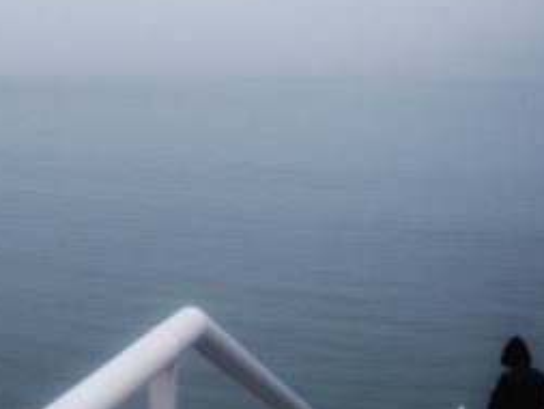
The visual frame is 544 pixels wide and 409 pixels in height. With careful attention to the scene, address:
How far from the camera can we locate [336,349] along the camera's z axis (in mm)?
21869

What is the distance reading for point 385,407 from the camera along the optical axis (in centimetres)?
1820

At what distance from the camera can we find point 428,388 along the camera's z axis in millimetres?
19517

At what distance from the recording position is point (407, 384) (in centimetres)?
1965

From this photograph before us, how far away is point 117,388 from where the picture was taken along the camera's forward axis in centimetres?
112

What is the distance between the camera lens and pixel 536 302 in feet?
90.7

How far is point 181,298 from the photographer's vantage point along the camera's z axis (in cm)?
2576

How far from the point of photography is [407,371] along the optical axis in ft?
67.6
